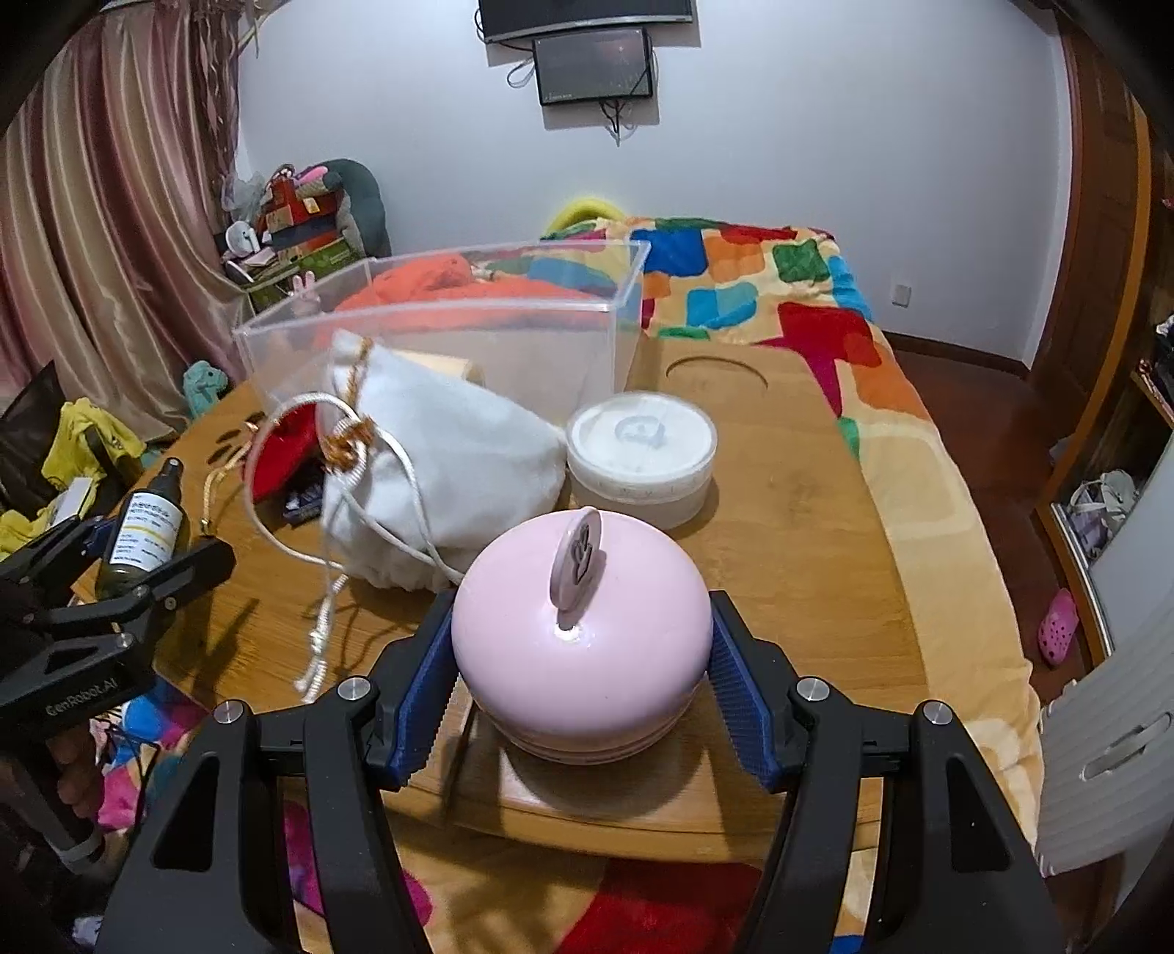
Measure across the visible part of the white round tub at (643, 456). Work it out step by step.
Physical size ≈ 6.5 cm
Opposite edges: (565, 428), (712, 478)
Apparent size = √((712 − 565)² + (478 − 428)²) = 155 px
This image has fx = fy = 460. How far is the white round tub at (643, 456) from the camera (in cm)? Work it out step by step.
Distance = focal length × physical size / apparent size = 460 × 6.5 / 155 = 19.3 cm
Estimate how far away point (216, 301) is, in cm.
130.3
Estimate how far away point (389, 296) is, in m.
0.362
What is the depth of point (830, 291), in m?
0.596
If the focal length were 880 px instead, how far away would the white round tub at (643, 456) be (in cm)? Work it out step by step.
Distance = focal length × physical size / apparent size = 880 × 6.5 / 155 = 36.9 cm
